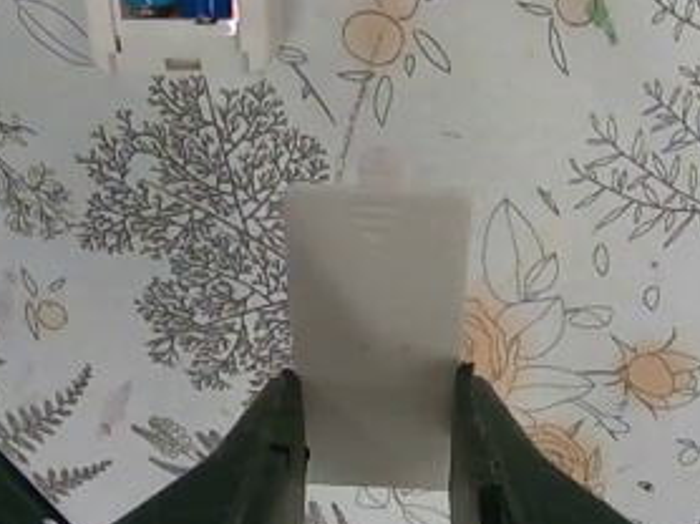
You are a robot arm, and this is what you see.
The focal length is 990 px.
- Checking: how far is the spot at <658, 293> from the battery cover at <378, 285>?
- 0.100 metres
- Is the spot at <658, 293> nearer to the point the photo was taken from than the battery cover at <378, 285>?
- no
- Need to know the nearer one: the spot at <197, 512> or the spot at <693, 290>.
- the spot at <197, 512>
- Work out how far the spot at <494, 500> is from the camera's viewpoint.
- 0.095 metres
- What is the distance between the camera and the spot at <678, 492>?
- 0.247 metres
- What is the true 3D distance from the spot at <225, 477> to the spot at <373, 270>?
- 0.053 metres
